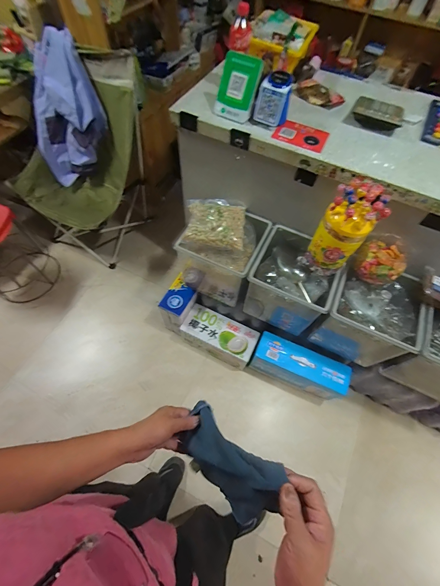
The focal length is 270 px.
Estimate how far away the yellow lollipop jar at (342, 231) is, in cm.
85.1
